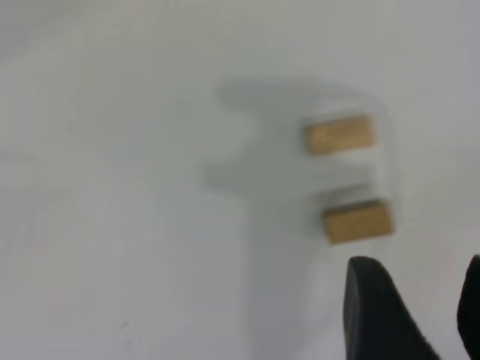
### Tell me the distance between the camera and the block @ [350, 133]. Give it in cm. Digits only.
43.4

### Tell me how long the block @ [350, 133] is, end to end. Give it in cm. Digits only.
6.4

### The block @ [350, 133] width, in cm? Digits only.
2.9

